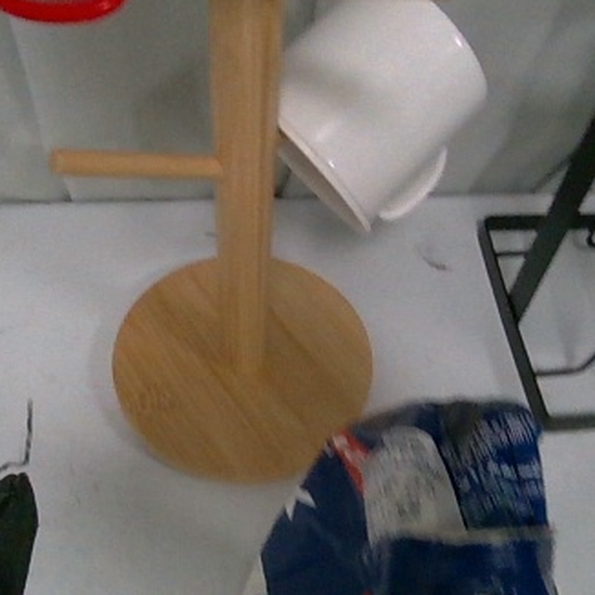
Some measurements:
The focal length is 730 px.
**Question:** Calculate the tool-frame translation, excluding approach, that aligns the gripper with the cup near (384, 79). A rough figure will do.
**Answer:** Go 4 centimetres right and 2 centimetres up.

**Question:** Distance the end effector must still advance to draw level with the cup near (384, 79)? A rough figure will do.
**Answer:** I'd say 17 centimetres.

